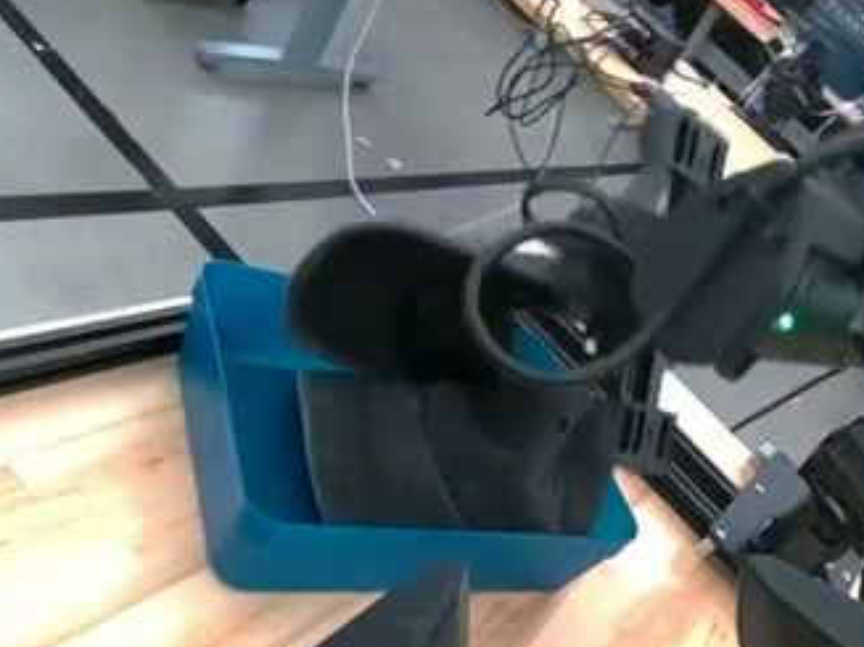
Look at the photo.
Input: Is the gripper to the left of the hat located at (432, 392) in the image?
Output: No.
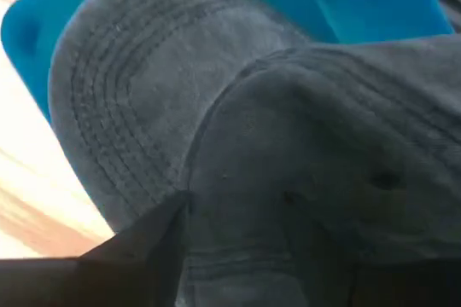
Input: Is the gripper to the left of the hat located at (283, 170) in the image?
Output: Yes.
